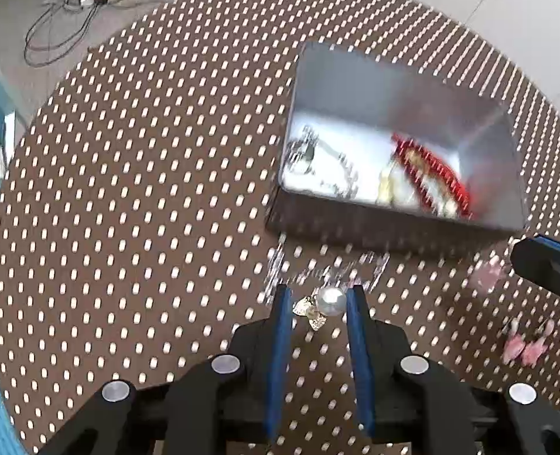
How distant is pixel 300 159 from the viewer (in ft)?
0.86

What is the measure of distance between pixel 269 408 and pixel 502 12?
3.922 ft

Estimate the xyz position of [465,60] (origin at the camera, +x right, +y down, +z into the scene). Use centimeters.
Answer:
(20.2, -18.4, 33.1)

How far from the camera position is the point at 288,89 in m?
0.28

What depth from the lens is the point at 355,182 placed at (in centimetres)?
26.1

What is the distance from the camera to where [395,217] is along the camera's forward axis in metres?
0.20

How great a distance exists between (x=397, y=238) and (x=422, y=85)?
109 mm

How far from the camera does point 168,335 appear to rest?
0.21 m

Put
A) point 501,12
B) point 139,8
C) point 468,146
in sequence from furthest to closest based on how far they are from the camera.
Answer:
point 139,8, point 501,12, point 468,146

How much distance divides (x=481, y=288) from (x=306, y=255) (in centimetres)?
14.2

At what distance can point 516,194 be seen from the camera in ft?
0.69

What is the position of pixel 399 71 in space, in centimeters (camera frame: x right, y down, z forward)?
(7.9, -10.4, 21.8)

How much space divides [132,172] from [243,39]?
0.16 meters

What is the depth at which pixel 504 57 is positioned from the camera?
0.35 meters

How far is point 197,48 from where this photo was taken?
11.22 inches

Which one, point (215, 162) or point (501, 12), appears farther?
point (501, 12)

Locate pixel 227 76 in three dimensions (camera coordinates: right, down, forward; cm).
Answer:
(-4.5, -12.3, 27.9)

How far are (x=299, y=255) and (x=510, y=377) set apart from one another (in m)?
0.20

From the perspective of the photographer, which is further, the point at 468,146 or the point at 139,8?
the point at 139,8

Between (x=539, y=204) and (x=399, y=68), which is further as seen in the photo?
(x=539, y=204)

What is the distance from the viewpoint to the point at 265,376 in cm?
8.1

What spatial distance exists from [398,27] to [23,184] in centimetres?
38.4

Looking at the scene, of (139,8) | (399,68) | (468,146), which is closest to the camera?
(399,68)
